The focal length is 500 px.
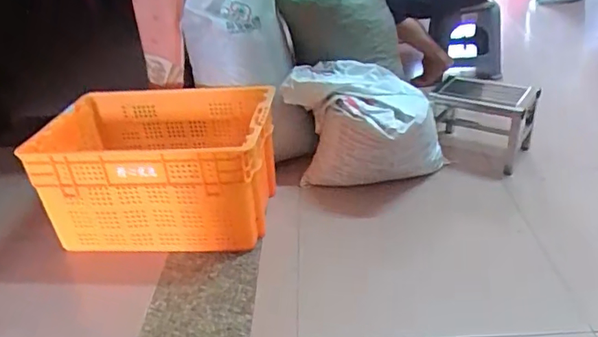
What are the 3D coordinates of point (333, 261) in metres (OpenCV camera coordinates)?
(0.131, 0.354, 1.911)

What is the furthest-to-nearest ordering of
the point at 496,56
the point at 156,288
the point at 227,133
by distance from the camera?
1. the point at 496,56
2. the point at 227,133
3. the point at 156,288

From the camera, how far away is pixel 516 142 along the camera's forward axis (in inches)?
65.11

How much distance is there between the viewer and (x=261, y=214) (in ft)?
4.585

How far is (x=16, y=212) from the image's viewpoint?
1.852m

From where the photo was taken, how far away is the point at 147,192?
1.245 metres

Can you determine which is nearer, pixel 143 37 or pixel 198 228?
pixel 198 228

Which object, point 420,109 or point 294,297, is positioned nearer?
point 420,109

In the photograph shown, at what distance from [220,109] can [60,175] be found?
47.1 cm

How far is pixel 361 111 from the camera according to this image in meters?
1.385

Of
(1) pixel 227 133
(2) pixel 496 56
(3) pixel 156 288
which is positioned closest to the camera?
(3) pixel 156 288

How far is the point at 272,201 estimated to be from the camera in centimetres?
175.0

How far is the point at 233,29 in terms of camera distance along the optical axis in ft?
4.558

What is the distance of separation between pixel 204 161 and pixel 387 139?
0.518 m

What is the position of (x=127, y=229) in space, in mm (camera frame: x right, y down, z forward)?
(-447, 158, 1317)

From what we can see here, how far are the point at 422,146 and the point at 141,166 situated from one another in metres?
0.795

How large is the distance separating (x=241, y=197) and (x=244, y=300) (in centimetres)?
24.3

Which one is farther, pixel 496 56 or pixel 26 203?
pixel 496 56

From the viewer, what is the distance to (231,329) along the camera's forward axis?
1.103 metres

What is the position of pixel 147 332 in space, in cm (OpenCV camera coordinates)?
(-33.1, 35.9, 110.7)

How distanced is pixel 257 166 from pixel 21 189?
3.724 feet

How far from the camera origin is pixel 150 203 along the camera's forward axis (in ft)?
4.153

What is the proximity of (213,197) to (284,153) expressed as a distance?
50.8cm
